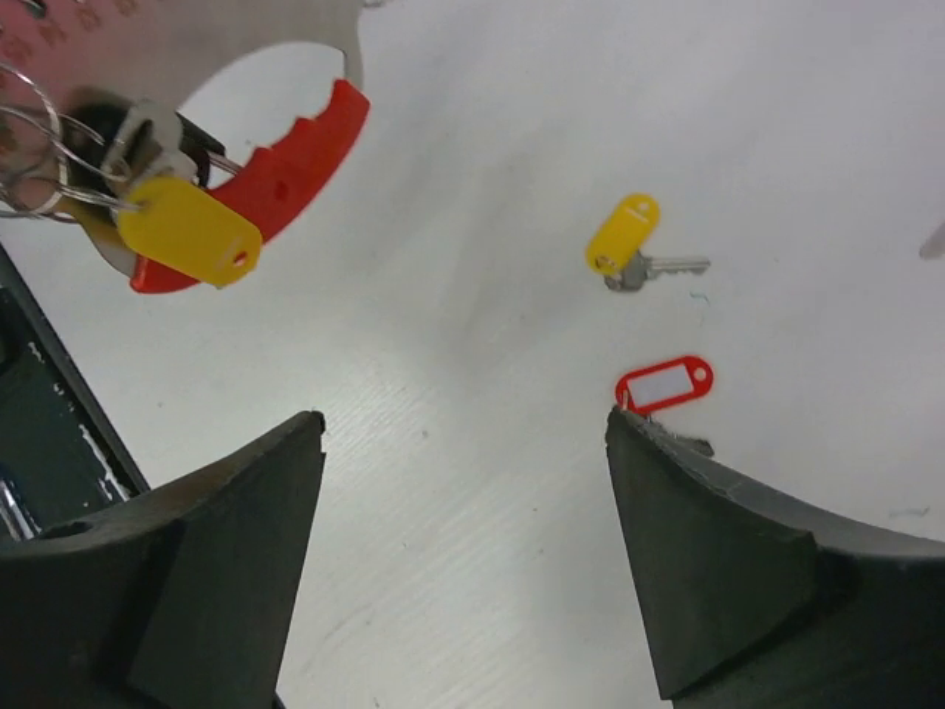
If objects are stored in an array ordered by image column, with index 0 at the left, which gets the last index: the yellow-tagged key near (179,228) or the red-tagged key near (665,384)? the red-tagged key
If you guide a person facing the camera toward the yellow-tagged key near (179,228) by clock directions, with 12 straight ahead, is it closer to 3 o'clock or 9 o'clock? 3 o'clock
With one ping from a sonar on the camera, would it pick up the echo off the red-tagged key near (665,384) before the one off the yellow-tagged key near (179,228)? no
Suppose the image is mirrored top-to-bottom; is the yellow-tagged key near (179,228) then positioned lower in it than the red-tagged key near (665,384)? yes
